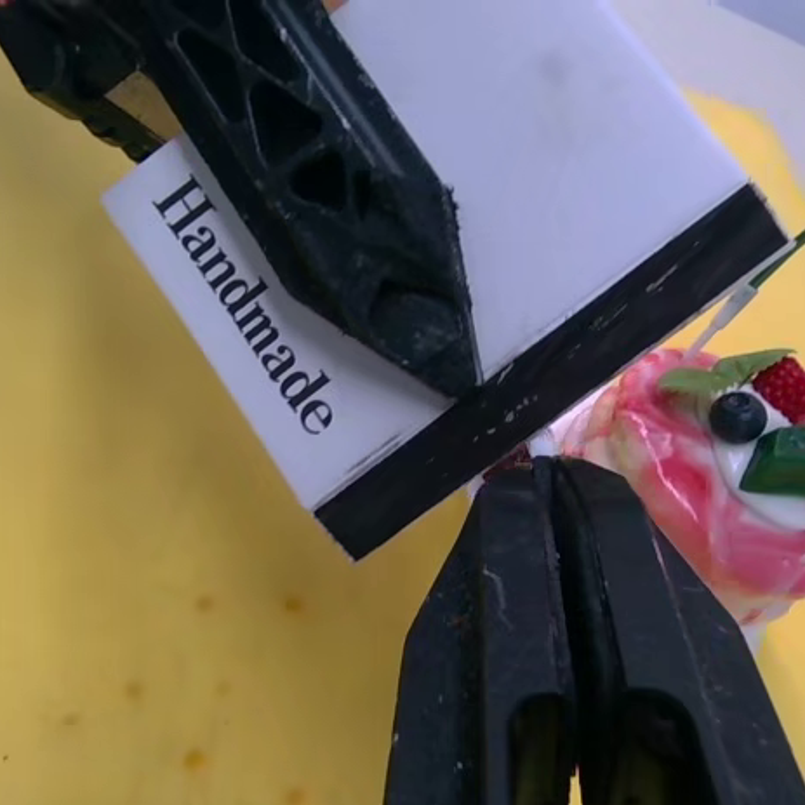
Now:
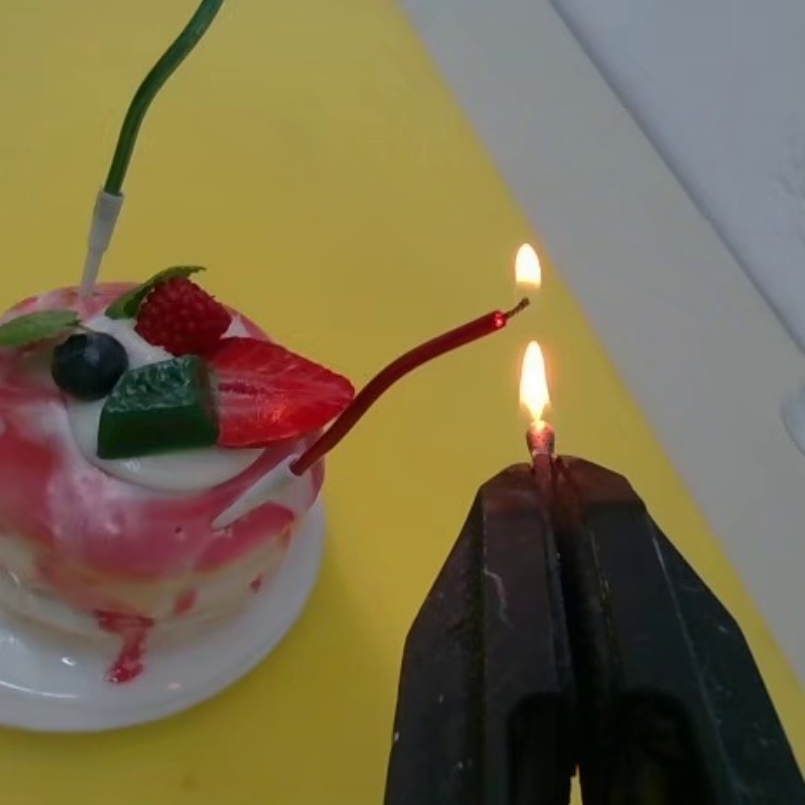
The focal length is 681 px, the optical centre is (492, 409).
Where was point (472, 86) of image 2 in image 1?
out of view
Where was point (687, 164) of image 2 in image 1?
out of view
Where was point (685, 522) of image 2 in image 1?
out of view
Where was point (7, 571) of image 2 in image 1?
hidden
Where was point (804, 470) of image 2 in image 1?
out of view
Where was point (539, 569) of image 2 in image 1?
on the gripper
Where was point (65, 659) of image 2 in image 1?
hidden
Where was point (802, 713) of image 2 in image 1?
out of view
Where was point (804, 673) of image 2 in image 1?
out of view
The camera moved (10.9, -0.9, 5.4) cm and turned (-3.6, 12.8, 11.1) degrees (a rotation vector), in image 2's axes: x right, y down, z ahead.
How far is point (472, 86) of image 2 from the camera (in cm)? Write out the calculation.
Match in image 1: out of view, so can't triangulate
Depth by eye: about 49.9 cm
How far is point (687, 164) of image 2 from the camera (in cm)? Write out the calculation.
Match in image 1: out of view, so can't triangulate
Depth by eye: about 61.1 cm
